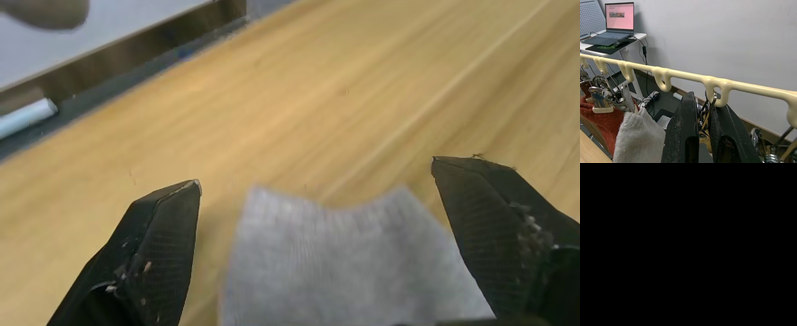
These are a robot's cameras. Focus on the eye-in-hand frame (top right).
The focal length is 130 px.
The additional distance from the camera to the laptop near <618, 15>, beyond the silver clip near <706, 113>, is 974 mm.
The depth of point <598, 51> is 842 mm.
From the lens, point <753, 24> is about 633 mm away.
